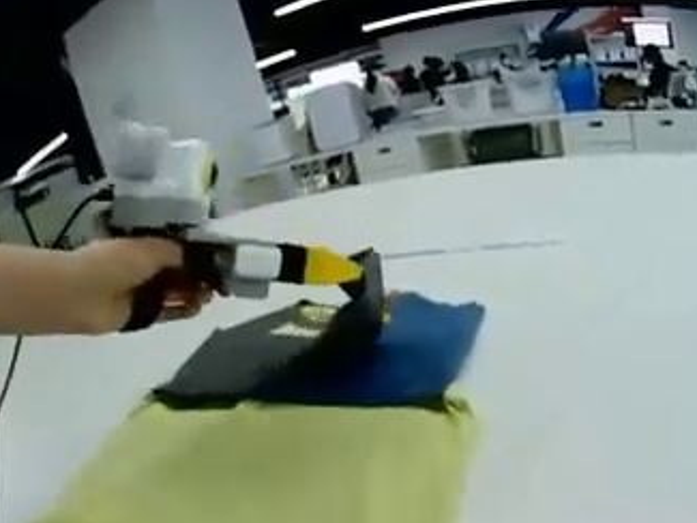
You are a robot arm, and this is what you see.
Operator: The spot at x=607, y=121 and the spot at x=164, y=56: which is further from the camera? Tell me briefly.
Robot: I'd go with the spot at x=164, y=56.
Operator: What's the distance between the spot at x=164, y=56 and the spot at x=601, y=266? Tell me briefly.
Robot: Around 3197 mm.
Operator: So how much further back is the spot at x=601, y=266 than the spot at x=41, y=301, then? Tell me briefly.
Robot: About 220 mm further away.
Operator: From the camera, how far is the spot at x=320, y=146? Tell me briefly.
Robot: Estimated at 2723 mm.
